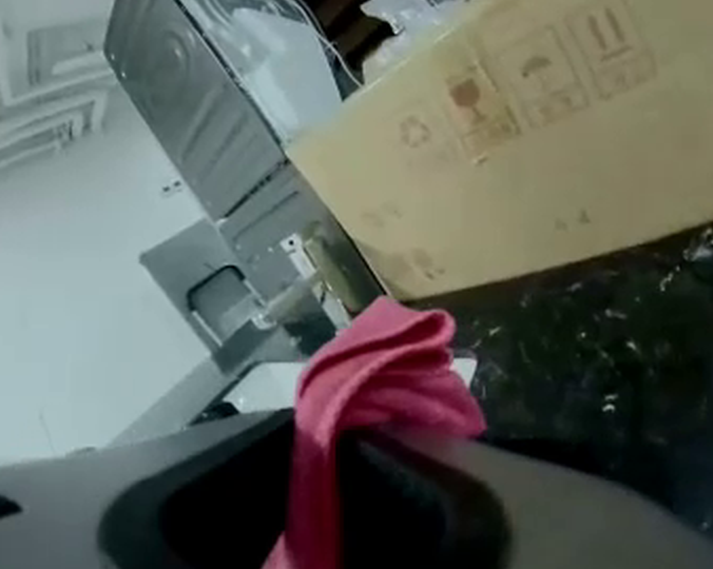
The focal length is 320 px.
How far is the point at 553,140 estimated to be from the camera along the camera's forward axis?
234 mm

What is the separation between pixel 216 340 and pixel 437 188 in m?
2.079

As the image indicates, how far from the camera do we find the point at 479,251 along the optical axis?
0.349 meters

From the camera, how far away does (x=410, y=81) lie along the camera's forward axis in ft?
0.817

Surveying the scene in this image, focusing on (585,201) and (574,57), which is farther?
(585,201)

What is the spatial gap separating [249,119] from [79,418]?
7.019 feet

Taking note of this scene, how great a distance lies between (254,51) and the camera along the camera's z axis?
2.246ft

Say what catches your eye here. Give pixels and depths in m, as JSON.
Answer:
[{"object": "cloth", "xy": [372, 395], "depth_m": 0.106}]

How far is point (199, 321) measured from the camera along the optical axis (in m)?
2.008

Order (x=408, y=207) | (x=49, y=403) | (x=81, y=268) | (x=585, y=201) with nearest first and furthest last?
(x=585, y=201), (x=408, y=207), (x=49, y=403), (x=81, y=268)

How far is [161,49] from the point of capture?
2.193 ft

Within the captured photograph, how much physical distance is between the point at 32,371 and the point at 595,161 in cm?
258.1

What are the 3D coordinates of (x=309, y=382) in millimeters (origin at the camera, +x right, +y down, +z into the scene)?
(-16, 33, 105)

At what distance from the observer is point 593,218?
26.5 cm

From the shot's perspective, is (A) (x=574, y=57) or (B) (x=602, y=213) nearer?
(A) (x=574, y=57)

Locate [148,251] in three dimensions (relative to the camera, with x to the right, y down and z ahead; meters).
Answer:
(-1.436, -0.213, 1.927)

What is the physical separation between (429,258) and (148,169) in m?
2.622

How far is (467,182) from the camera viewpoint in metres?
0.297
